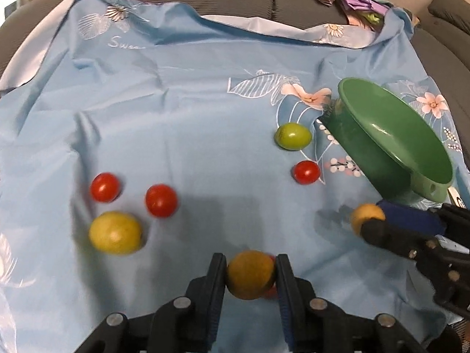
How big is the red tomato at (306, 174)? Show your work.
True size ≈ 2.6 cm
Opposite edges: (300, 161), (311, 183)
Apparent size = √((311 − 300)² + (183 − 161)²) = 25 px
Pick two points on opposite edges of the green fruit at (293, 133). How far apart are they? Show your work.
True size ≈ 3.3 cm
Opposite edges: (293, 122), (293, 151)
Apparent size = 151 − 122 = 29 px
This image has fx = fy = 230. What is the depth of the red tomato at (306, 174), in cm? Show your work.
Depth = focal length × true size / apparent size = 230 × 2.6 / 25 = 23.9 cm
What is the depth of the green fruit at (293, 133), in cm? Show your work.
Depth = focal length × true size / apparent size = 230 × 3.3 / 29 = 26.2 cm
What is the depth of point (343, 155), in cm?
23.5
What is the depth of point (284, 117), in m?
0.280
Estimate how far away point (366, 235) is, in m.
0.131
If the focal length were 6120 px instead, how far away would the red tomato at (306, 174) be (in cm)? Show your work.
Depth = focal length × true size / apparent size = 6120 × 2.6 / 25 = 636.5 cm
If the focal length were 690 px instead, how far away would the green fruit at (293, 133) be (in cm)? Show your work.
Depth = focal length × true size / apparent size = 690 × 3.3 / 29 = 78.5 cm
